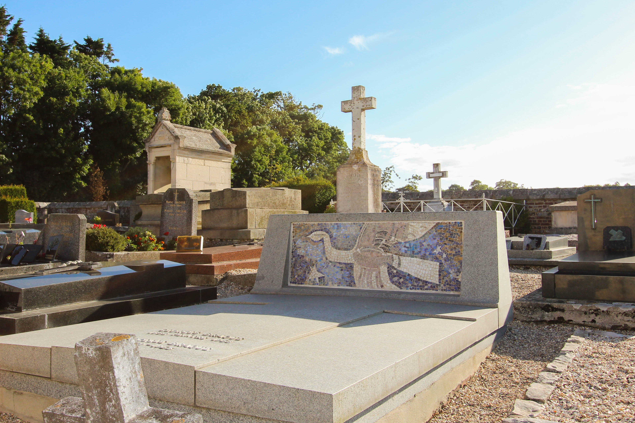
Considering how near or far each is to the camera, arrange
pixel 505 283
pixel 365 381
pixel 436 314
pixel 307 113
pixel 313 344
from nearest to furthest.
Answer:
pixel 365 381
pixel 313 344
pixel 436 314
pixel 505 283
pixel 307 113

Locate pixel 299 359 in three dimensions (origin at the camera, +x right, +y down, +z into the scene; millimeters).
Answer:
(-101, 792, 2803)

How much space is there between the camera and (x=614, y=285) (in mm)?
5620

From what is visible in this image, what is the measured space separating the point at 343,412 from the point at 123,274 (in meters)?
3.64

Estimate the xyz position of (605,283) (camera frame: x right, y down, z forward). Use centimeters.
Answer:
(302, 75, 567)

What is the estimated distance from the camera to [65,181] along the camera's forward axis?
1004 inches

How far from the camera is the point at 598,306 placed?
17.5ft

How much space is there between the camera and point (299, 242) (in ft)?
18.0

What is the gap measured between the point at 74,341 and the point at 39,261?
187 inches

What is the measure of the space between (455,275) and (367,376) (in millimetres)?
2484

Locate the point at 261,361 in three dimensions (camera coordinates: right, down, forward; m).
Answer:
(-0.30, 0.79, 2.74)

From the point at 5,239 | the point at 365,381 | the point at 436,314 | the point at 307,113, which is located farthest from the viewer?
the point at 307,113

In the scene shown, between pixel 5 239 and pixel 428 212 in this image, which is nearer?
pixel 428 212

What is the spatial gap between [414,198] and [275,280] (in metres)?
13.8

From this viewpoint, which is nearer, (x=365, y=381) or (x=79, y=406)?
(x=79, y=406)

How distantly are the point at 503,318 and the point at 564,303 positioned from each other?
1183 millimetres

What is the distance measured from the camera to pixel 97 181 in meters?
25.2

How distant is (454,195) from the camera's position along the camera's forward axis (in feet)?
56.1

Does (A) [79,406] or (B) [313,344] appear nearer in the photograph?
(A) [79,406]

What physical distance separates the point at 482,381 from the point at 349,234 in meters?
1.93

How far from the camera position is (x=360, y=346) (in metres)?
3.11

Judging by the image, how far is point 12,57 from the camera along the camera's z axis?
24.1 m

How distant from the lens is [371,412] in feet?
8.35
